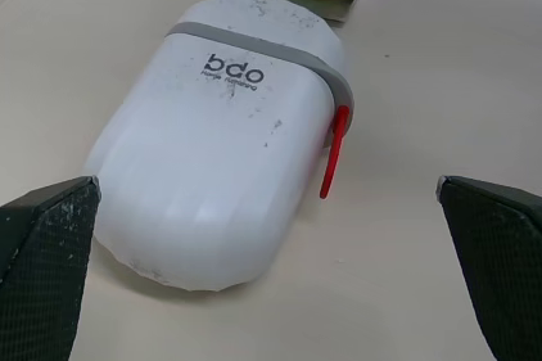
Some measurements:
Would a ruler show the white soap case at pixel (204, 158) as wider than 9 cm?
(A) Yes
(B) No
B
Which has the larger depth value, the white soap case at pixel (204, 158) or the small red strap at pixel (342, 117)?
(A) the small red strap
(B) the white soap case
A
